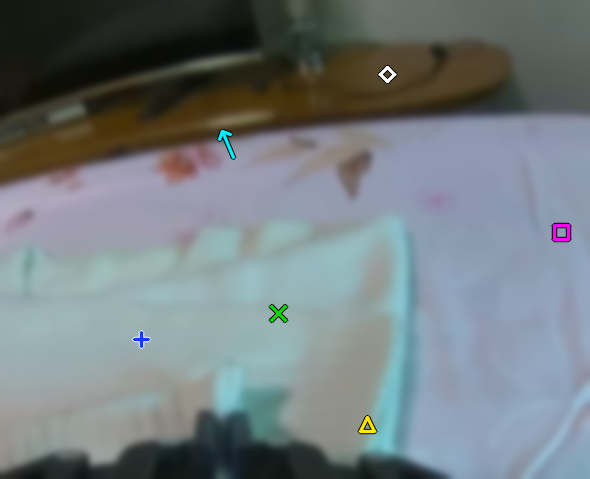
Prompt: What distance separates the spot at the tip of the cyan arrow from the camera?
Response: About 28.6 inches

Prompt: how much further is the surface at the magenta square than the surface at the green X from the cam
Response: About 1.6 inches

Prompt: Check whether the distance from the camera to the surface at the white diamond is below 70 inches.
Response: Yes

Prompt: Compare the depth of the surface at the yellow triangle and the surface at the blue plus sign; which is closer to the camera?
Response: The surface at the yellow triangle

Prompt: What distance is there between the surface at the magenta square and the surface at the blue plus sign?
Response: About 10.6 inches

